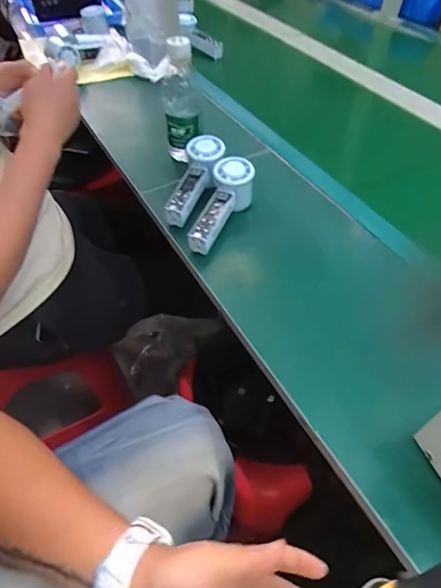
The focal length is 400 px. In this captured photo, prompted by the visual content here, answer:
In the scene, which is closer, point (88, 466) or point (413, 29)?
point (88, 466)

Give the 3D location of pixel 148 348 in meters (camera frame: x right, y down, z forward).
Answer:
(-0.233, 0.175, 1.271)

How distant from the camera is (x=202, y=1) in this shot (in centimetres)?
145.7

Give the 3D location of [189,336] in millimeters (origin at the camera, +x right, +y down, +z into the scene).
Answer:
(-93, 128, 1201)

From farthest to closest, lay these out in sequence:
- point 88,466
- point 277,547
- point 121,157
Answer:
point 121,157 > point 88,466 > point 277,547

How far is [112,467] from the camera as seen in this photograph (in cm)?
40.4

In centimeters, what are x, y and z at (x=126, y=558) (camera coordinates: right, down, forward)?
(-7.3, 20.4, 30.6)

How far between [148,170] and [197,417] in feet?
2.19

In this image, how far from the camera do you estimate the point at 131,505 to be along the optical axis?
384mm

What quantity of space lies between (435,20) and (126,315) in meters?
1.27

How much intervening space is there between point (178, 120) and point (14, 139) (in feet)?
0.88

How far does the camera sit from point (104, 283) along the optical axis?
2.337ft

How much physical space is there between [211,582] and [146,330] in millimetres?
1027

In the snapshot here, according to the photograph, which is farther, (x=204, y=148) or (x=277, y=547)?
(x=204, y=148)

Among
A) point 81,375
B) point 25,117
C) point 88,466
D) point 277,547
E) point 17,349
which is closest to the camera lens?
point 277,547

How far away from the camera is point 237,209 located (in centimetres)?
59.2

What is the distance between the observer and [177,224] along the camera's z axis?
0.58 m

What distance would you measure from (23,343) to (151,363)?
23.82 inches

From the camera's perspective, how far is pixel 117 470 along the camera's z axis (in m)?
0.40

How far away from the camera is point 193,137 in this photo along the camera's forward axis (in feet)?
2.05

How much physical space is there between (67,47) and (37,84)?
429 millimetres

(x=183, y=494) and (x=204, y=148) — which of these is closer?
(x=183, y=494)

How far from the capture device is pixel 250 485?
0.62 metres
